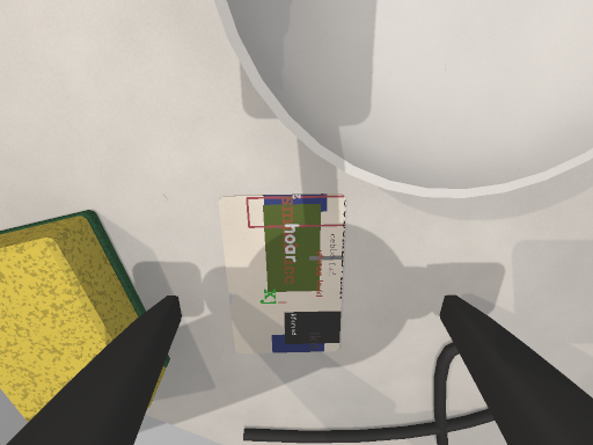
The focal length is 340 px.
[request] How far up or down in the gripper frame must the TCP shift to be aligned with the surface at 183,31? Use centimetres. Digits only. Positive means down.
[reply] -9.8
[request] tool tip to the sponge, in tool frame
Use centimetres. Digits only. Count right and down and forward as positive.
[reply] [-9.5, -0.7, -0.6]
[request] Is the tool tip closer to the surface at 395,148 or the surface at 500,213?
[reply] surface at 395,148
[request] Distance between end-effector fingertips and the card? Use centimetres. Digits only.
[reply] 2.5
[request] Ignoring left-right and up-down, how far ahead of the fingers along the gripper's axis is the surface at 183,31? Use centimetres. Digits only.
[reply] 3.0
